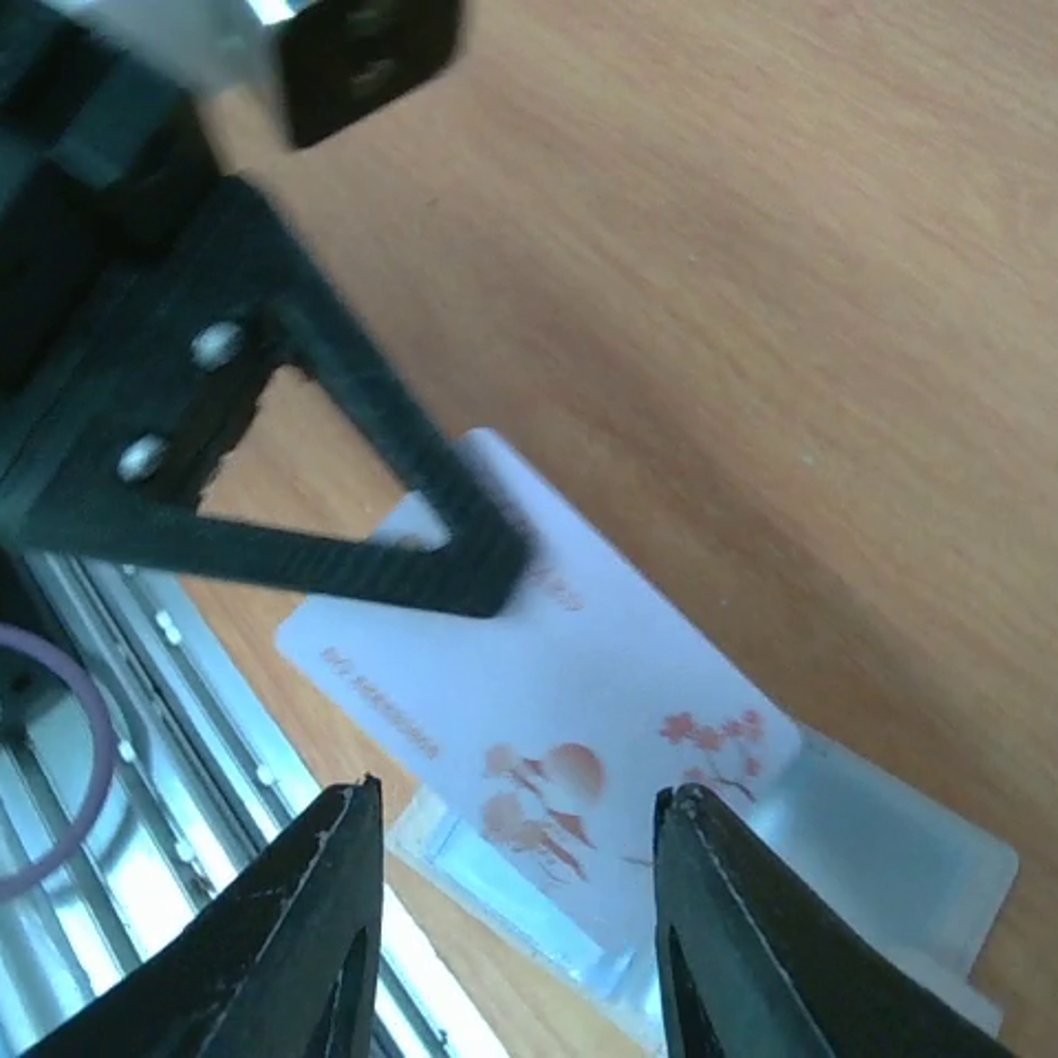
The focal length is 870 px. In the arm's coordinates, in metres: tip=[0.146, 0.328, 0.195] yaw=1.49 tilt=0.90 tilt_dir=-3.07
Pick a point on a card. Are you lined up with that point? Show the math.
Card: pixel (545, 715)
Going straight down, the gripper lands at: (590, 865)
Gap right in the image ≈ -0.006 m
Gap up in the image ≈ 0.025 m
Image right, in the arm's axes = (cos(yaw), sin(yaw)) = (cos(1.49), sin(1.49)) = (0.081, 0.997)
Image up, in the arm's axes = (-sin(yaw), cos(yaw)) = (-0.997, 0.081)
Move = gap right × image right + gap up × image up = -0.006 × (0.081, 0.997) + 0.025 × (-0.997, 0.081) = (-0.025, -0.004) m
Goal = tip + move = (0.146, 0.328) + (-0.025, -0.004) = (0.121, 0.324) m
Distance to move = √((-0.025)² + (-0.004)²) = 0.025 m
Lined up (within 0.02 m)? 0.025 ≥ 0.02, so no
